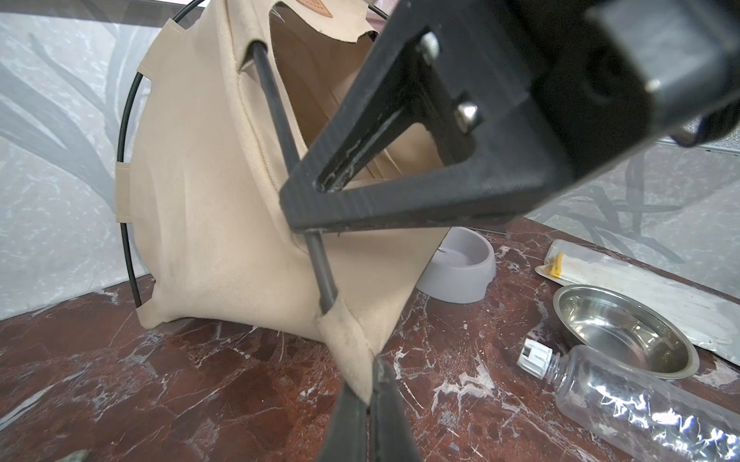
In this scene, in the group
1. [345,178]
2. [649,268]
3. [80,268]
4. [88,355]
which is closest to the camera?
[345,178]

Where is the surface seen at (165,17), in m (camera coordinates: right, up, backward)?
(-0.300, 0.294, -0.382)

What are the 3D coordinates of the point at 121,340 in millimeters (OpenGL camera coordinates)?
(-323, -137, -339)

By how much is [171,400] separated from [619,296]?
1.873 ft

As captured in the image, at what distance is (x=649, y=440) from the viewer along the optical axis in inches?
9.00

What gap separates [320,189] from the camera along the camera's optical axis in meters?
0.09

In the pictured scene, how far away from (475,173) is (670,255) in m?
0.75

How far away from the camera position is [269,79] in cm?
10.5

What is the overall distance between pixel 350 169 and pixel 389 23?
0.04 m

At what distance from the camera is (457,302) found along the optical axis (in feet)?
1.32

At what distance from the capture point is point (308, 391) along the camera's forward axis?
0.29 meters

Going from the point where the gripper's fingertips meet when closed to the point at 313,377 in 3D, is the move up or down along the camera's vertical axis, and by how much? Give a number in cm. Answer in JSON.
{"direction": "down", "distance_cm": 11.0}

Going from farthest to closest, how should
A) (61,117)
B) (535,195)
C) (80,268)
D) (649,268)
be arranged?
(649,268) > (80,268) > (61,117) > (535,195)

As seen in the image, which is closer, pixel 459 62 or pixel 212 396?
pixel 459 62

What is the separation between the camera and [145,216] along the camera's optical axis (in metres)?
0.23

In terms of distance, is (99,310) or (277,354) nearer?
(277,354)

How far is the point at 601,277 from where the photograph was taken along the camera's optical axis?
441mm

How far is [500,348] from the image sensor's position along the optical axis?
1.105ft

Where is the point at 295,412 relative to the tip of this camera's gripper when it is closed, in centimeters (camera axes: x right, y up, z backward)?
(-7.7, -12.8, -17.6)

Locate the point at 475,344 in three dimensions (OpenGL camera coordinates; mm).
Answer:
(142, -142, -342)

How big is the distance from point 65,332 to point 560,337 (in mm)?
670

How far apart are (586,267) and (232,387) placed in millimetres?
574

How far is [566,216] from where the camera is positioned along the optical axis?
650 millimetres

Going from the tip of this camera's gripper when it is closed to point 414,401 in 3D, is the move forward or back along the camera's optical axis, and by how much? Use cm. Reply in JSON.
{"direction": "forward", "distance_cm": 18.5}

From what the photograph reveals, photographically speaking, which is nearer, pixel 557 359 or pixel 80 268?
pixel 557 359

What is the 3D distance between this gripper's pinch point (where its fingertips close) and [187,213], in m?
0.16

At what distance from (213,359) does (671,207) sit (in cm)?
82.4
